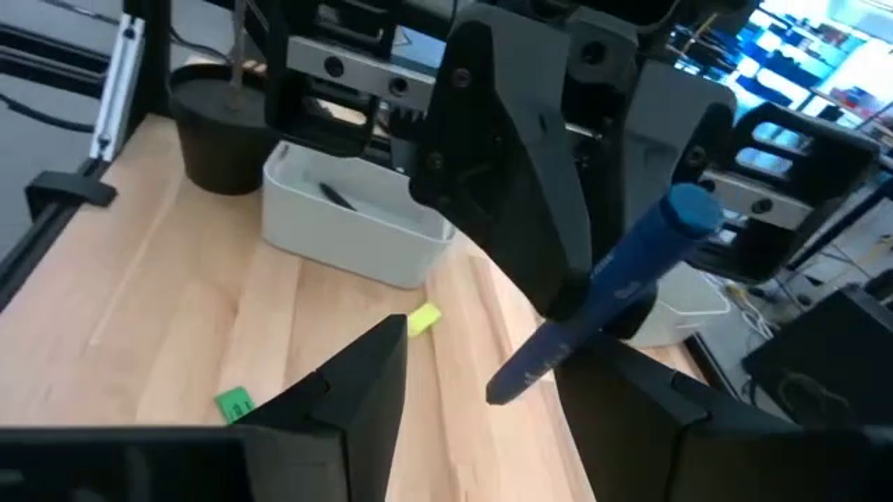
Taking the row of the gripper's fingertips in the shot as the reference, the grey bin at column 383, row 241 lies above it.
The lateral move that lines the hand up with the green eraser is 7 inches to the left.
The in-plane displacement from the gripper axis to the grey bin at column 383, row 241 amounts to 3 inches to the left and 3 inches down.
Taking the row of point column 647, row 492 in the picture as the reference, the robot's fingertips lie above it.
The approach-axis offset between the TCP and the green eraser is 7 inches.
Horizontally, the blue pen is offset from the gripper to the right.
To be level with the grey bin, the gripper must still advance 12 inches.
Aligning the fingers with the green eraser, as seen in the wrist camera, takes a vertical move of 6 inches down.
